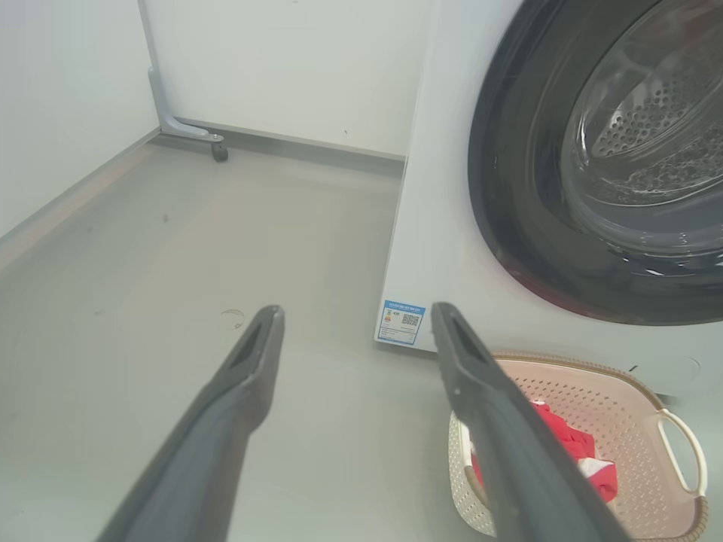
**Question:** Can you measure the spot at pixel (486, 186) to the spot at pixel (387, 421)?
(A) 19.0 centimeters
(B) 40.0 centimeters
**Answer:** B

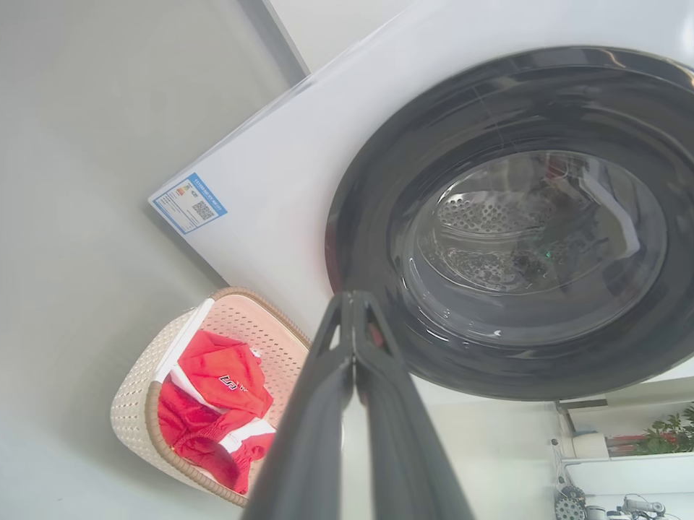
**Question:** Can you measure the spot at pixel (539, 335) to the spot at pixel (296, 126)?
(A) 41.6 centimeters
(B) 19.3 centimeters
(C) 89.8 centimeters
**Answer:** A

